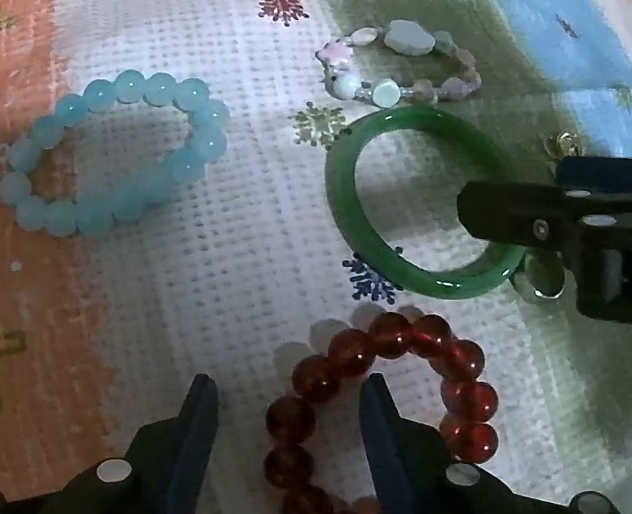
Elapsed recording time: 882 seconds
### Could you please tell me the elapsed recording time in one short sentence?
The elapsed recording time is 882 seconds.

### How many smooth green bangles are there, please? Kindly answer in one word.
One

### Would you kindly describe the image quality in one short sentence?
The image is somewhat soft and grainy.

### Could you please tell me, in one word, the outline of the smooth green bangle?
Circular

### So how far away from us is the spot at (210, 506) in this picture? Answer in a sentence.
The estimated depth of the spot at (210, 506) from the camera is 4.2 inches.

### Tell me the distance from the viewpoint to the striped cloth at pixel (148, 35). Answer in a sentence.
From the viewpoint of this photo, the striped cloth at pixel (148, 35) is 6.0 inches away.

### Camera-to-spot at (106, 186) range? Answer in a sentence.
Seen from the camera, the spot at (106, 186) lies at a depth of 5.1 inches.

